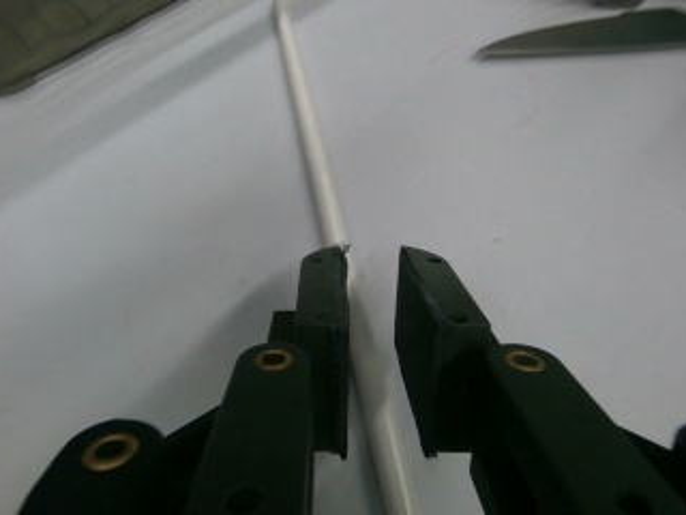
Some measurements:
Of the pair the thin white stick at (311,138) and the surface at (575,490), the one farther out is the thin white stick at (311,138).
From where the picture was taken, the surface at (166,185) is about 13.2 centimeters away.
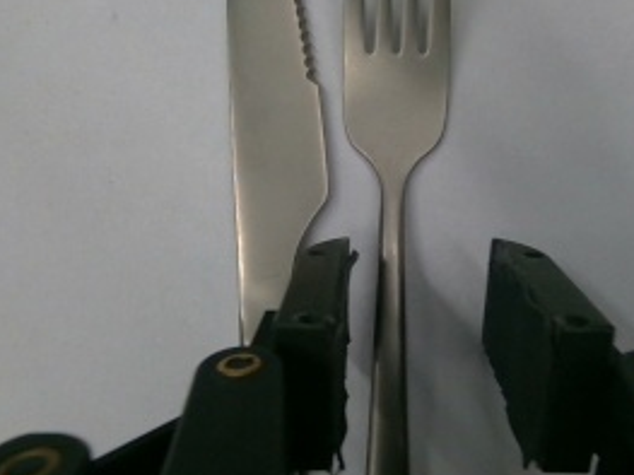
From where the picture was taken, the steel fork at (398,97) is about 11.7 centimeters away.
